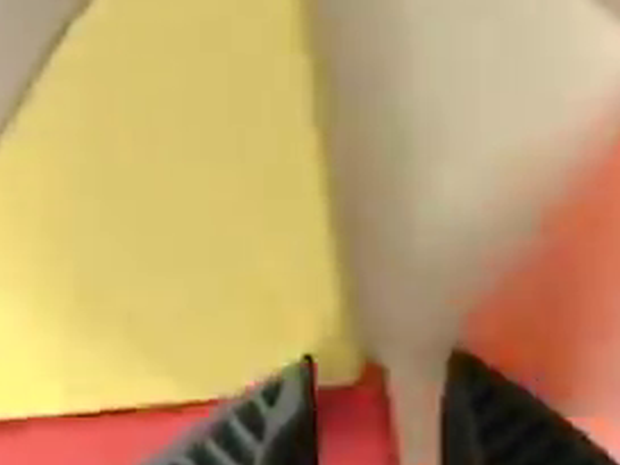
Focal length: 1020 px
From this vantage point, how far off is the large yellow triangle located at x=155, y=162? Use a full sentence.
Measured from the camera, the large yellow triangle located at x=155, y=162 is 116 millimetres away.
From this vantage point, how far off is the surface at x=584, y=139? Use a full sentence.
Measured from the camera, the surface at x=584, y=139 is 114 millimetres away.
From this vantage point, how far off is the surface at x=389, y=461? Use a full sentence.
Measured from the camera, the surface at x=389, y=461 is 126 millimetres away.
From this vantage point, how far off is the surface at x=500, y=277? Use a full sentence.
Measured from the camera, the surface at x=500, y=277 is 121 millimetres away.
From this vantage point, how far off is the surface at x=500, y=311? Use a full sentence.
Measured from the camera, the surface at x=500, y=311 is 122 millimetres away.
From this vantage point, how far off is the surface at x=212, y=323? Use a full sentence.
Measured from the camera, the surface at x=212, y=323 is 121 millimetres away.
